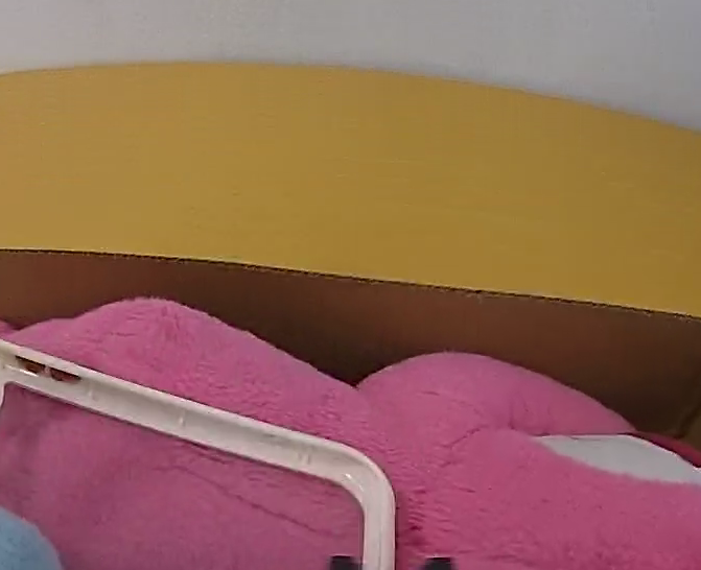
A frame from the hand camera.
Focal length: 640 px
farther item, pixel 507,189 vs pixel 299,288 = pixel 507,189
farther item, pixel 668,199 vs pixel 422,461 = pixel 668,199
farther item, pixel 420,540 vs pixel 661,338 = pixel 661,338
Distance (pixel 207,202, pixel 661,338) (inches) = 11.8
pixel 207,202 depth value (inches) = 16.9
straight-line distance pixel 668,199 to pixel 422,461 (inches) = 17.1
